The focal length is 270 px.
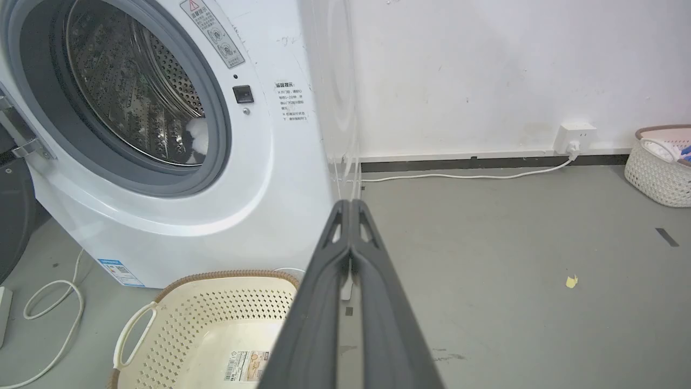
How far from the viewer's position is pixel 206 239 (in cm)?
49.7

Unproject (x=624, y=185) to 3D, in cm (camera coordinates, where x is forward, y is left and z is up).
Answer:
(78.7, -88.9, 1.4)

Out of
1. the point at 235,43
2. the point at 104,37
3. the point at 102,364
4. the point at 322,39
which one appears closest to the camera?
the point at 235,43

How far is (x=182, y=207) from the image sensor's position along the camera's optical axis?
481mm

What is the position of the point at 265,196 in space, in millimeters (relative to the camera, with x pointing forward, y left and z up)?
(410, 120, -9)

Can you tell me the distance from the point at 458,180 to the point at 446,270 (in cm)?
38.0

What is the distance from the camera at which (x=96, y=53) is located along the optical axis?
0.483m

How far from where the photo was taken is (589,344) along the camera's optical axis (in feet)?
1.548

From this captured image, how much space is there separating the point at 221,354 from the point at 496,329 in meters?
0.564

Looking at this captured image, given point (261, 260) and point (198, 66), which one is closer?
point (198, 66)

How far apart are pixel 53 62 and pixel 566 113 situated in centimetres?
122.1

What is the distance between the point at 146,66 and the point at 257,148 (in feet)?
1.384

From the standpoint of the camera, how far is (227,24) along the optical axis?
11.28 inches

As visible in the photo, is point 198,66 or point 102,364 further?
point 102,364

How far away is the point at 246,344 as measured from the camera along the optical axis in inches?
21.34

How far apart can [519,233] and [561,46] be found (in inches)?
20.54

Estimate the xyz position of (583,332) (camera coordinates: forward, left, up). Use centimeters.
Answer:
(49.2, -47.7, -28.1)

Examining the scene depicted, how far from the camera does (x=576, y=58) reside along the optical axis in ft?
2.296

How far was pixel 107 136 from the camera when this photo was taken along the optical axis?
492 millimetres

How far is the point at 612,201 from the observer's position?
0.740 meters

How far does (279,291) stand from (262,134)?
1.040 ft

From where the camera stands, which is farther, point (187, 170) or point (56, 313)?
point (56, 313)

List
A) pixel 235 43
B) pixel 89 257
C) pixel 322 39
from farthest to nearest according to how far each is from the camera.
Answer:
pixel 89 257, pixel 322 39, pixel 235 43
